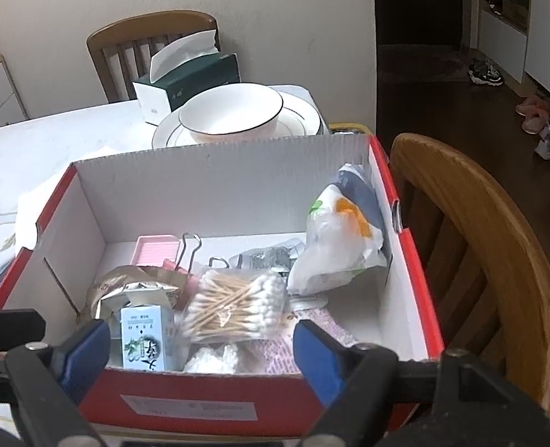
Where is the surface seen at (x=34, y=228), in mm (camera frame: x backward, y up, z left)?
(-292, -3, 191)

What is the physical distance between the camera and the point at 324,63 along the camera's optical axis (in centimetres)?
131.4

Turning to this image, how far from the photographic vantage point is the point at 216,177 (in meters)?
0.37

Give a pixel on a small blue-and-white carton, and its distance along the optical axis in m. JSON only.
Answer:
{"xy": [146, 340], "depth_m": 0.263}

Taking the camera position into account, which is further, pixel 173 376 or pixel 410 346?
pixel 410 346

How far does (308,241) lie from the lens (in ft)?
0.89

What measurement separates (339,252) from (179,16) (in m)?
1.10

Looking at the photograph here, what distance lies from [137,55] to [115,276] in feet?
3.75

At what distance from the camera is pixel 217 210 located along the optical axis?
39.4cm

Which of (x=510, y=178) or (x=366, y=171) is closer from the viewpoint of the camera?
(x=366, y=171)

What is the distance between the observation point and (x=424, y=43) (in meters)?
2.73

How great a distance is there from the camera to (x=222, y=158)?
0.36 metres

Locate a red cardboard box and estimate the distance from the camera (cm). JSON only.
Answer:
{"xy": [190, 399], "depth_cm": 21.4}

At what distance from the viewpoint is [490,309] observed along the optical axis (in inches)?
16.80

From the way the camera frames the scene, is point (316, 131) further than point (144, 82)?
No

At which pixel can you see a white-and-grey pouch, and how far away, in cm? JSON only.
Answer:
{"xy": [344, 229], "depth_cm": 26.3}

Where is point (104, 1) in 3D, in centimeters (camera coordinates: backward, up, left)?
(-111.1, 71.8, 51.5)

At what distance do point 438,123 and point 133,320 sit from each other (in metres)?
2.05

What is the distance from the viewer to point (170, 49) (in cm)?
55.9

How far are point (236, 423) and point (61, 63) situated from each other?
4.596 feet

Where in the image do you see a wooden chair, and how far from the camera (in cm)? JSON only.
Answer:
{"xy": [486, 251], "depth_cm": 40.1}
